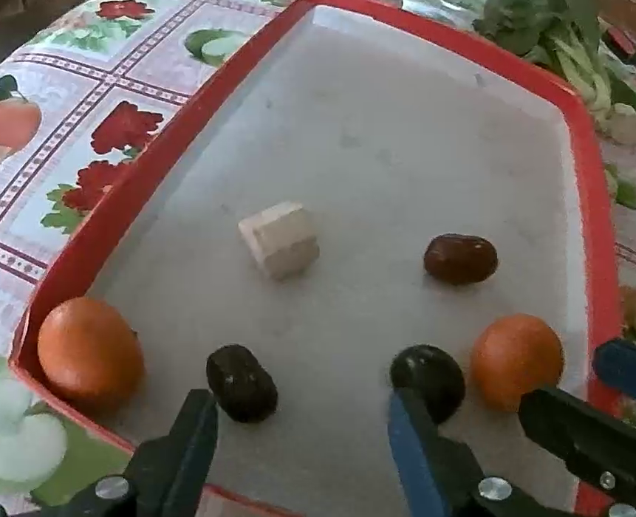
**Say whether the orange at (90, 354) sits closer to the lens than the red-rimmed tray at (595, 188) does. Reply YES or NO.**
YES

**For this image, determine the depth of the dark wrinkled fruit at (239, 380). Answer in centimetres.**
About 13.4 centimetres

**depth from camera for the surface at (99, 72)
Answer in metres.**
About 0.226 metres

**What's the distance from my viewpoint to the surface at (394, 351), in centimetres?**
About 16.7 centimetres

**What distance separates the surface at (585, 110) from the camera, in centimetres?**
About 25.2 centimetres

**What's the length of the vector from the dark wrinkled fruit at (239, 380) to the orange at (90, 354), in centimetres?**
About 4.6 centimetres

